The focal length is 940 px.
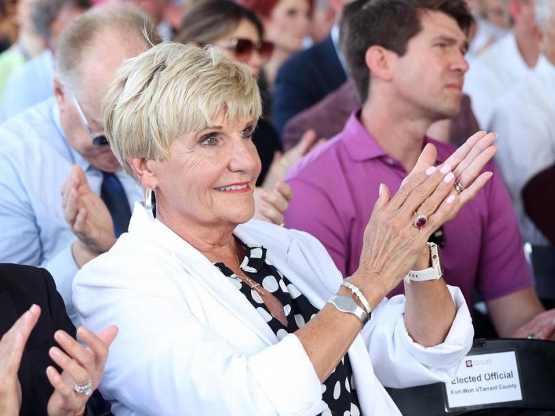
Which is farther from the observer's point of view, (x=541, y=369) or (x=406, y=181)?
(x=541, y=369)

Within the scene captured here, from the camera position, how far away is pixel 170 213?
2166mm

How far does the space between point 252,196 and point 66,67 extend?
110cm

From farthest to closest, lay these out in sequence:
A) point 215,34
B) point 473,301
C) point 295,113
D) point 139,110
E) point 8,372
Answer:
point 295,113 > point 215,34 > point 473,301 > point 139,110 > point 8,372

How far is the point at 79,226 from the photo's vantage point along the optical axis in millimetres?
2497

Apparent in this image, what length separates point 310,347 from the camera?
6.10 feet

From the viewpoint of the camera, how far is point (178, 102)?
2024 millimetres

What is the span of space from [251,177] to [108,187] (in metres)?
0.99

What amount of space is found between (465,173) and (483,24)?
4.70 meters

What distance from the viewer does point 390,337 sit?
7.47ft

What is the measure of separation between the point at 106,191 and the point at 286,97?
7.13 feet

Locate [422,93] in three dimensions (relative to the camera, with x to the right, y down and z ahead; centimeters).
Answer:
(49, -39, 319)

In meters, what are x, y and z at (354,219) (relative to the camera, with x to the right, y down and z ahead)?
(0.24, 0.04, 2.96)

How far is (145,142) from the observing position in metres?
2.08

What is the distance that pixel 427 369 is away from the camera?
87.5 inches

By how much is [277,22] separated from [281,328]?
15.1ft

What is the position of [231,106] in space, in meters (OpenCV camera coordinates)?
(-0.10, -0.22, 2.07)

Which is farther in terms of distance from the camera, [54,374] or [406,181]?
[406,181]

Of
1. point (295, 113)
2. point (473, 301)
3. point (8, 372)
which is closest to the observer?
point (8, 372)

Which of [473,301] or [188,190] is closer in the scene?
[188,190]

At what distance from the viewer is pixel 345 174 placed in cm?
304

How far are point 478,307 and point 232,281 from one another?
172 centimetres

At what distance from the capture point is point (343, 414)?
6.76ft
